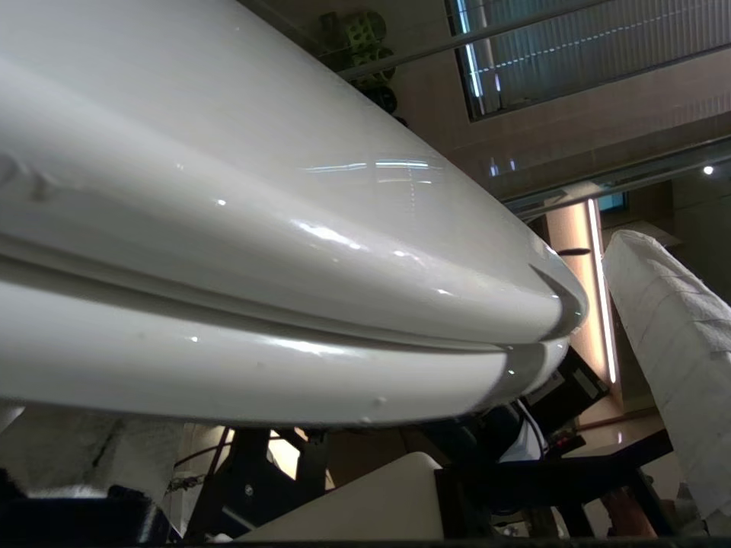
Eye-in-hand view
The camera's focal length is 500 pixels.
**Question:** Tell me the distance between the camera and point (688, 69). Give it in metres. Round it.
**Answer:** 1.4 metres

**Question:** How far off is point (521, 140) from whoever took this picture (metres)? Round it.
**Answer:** 1.5 metres

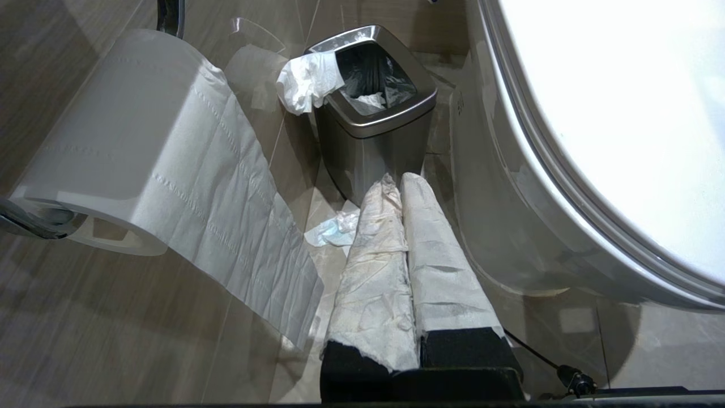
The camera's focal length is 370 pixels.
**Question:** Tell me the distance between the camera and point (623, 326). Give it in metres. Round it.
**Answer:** 0.7 metres

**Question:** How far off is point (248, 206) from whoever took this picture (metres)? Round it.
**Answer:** 0.3 metres

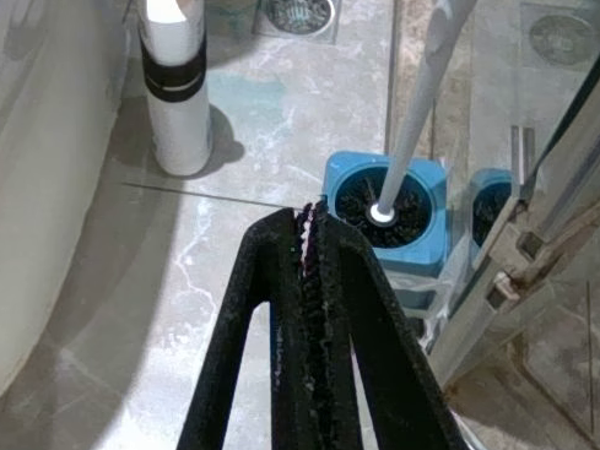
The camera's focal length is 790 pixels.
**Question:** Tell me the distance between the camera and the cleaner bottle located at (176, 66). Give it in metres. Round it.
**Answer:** 0.7 metres

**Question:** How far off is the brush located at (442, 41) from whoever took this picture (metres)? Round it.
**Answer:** 0.5 metres

